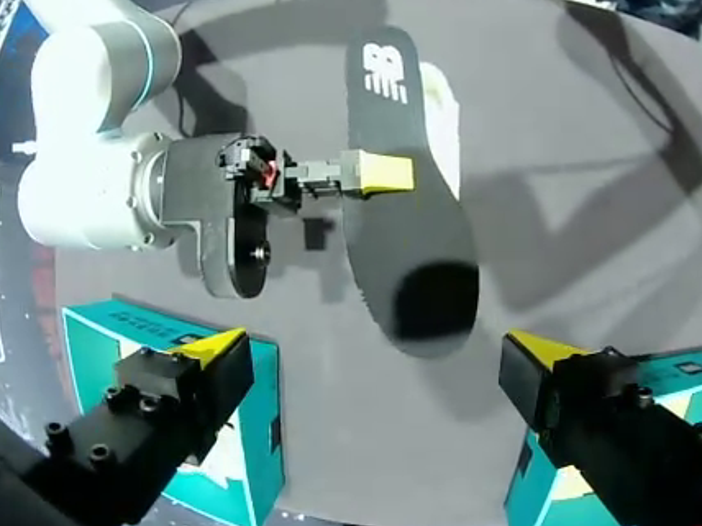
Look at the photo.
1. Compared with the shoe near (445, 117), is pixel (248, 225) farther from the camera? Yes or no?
no
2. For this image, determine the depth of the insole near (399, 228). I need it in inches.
roughly 9.3in
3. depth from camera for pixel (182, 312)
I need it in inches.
roughly 21.6in
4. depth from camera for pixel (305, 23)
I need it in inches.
roughly 18.5in
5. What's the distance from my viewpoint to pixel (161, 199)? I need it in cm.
roughly 22.3cm
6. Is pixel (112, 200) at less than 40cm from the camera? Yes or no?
yes
